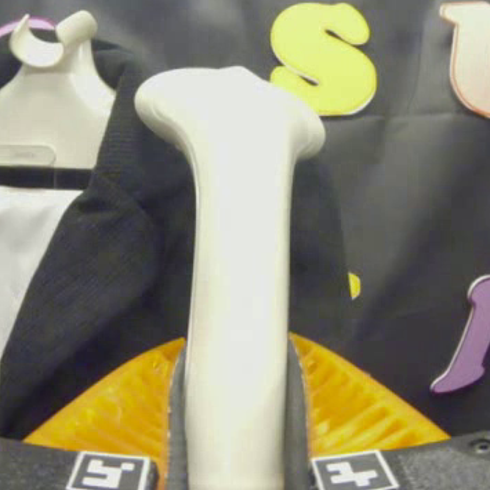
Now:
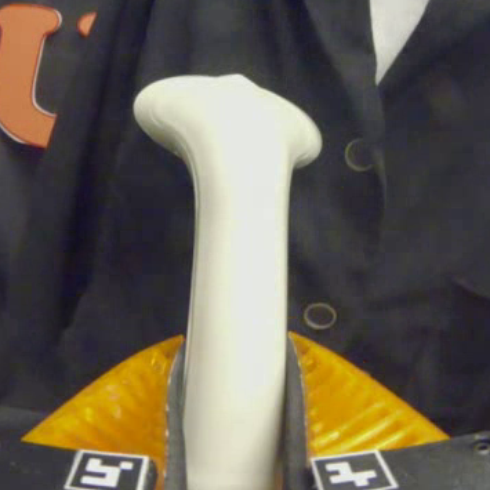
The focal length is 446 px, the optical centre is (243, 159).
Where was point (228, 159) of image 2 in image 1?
moved
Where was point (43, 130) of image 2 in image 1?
out of view
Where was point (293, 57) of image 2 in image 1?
out of view
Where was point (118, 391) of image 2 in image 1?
on the gripper
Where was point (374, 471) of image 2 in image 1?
on the gripper
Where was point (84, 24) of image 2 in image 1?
out of view
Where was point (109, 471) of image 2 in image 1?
on the gripper
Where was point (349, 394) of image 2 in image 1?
on the gripper
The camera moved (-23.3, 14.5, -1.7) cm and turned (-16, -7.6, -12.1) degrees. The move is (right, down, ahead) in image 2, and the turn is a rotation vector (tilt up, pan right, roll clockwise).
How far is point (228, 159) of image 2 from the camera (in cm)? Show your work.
In image 1: it moved, so can't triangulate
Depth by eye ≈ 14.0 cm
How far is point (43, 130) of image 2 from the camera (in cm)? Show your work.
In image 1: out of view, so can't triangulate
Depth by eye ≈ 73.2 cm
